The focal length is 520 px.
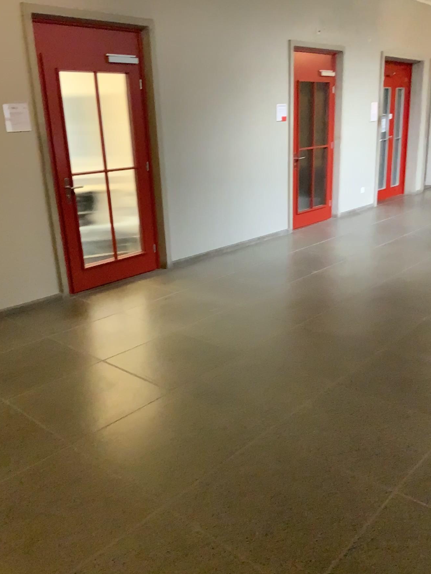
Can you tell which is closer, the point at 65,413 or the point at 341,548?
the point at 341,548

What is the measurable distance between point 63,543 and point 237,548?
66cm

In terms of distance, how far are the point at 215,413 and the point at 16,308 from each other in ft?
8.12

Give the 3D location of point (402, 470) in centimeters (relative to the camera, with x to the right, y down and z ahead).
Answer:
(83, 81, 230)

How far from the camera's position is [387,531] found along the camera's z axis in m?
1.97

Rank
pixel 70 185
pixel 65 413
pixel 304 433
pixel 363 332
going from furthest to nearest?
pixel 70 185 → pixel 363 332 → pixel 65 413 → pixel 304 433

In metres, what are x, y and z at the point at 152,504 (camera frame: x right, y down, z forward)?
(-0.26, 0.90, 2.17)

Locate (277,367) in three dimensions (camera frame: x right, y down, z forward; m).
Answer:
(0.40, 0.52, 3.36)

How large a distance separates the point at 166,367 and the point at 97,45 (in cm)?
308

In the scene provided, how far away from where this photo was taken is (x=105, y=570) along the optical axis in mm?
1856

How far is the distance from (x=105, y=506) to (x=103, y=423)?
2.17ft

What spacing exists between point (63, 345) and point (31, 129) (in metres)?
1.86

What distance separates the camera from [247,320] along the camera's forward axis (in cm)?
415

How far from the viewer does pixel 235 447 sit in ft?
8.29

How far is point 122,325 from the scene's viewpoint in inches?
164

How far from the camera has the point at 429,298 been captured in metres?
4.43

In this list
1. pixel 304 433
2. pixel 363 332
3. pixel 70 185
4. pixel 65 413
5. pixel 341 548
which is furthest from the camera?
pixel 70 185

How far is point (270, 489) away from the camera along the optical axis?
2225 mm

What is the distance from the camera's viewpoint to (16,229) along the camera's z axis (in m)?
4.41

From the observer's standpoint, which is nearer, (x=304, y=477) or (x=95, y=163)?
(x=304, y=477)

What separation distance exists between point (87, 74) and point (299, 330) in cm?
294

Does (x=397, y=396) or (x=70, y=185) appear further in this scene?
(x=70, y=185)

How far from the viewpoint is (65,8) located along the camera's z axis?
4.34 meters
